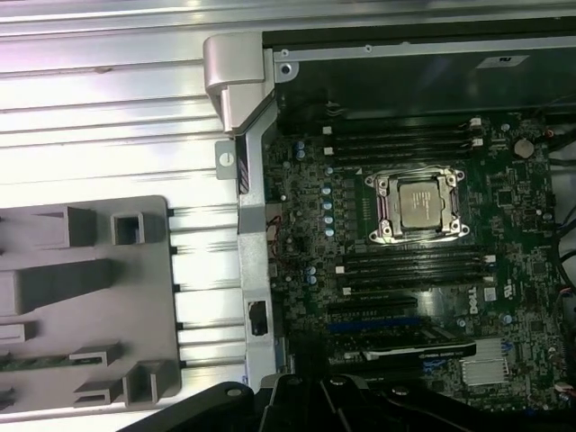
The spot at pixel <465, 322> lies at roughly 357 millimeters from the camera.
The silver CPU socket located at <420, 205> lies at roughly 353 millimeters from the camera.
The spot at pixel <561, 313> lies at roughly 359 millimeters from the camera.
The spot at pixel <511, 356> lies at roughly 356 millimeters from the camera.
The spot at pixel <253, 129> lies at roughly 224 millimeters from the camera.
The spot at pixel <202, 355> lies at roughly 370 millimeters from the camera.
